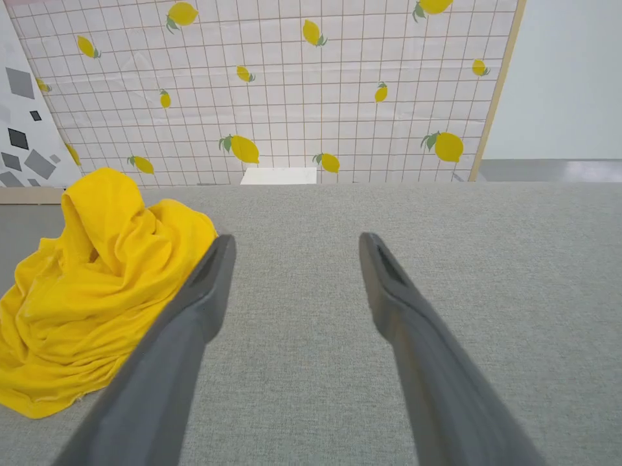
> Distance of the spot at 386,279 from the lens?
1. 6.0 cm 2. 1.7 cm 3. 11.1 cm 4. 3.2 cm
3.
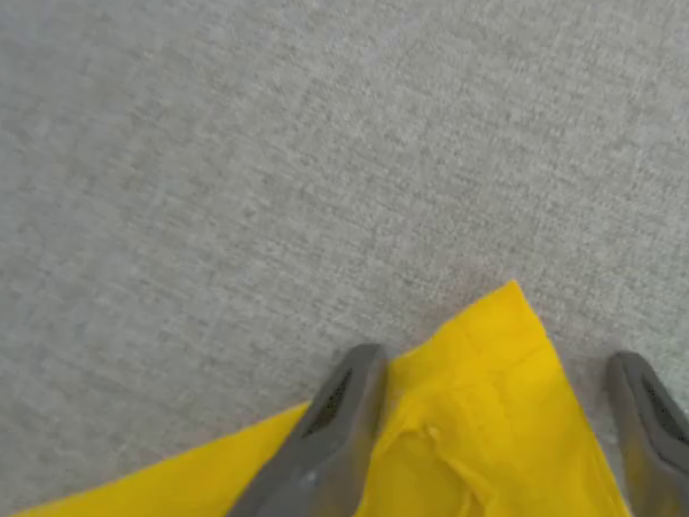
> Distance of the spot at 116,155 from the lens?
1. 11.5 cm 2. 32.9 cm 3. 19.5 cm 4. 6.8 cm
1.
